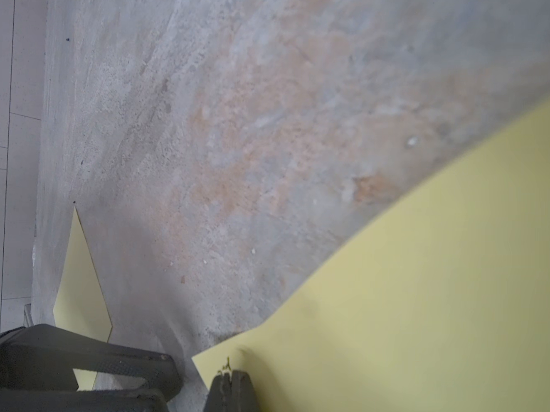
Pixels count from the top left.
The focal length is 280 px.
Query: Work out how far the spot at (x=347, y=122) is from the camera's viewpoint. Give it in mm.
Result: 78 millimeters
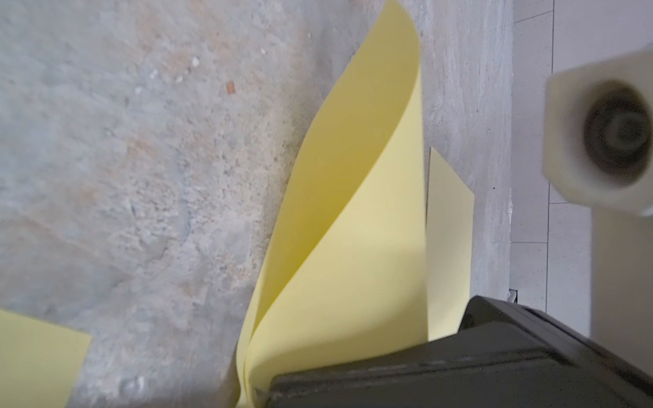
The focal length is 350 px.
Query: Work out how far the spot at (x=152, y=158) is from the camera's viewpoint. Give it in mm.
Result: 65 millimeters
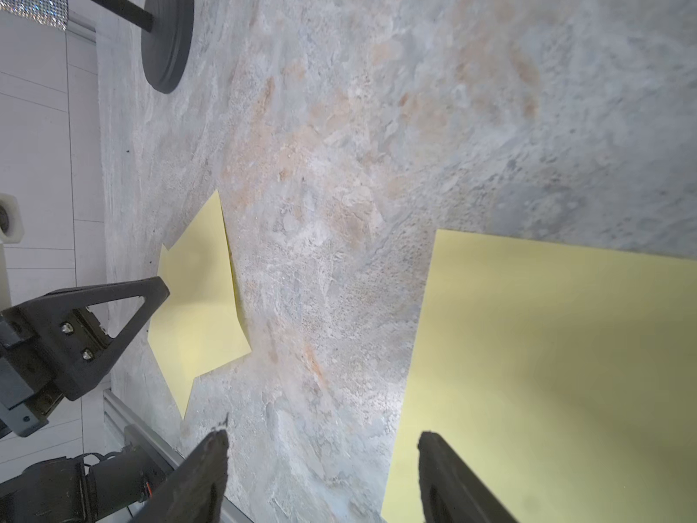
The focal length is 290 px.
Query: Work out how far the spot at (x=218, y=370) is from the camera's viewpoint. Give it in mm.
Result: 269 millimeters
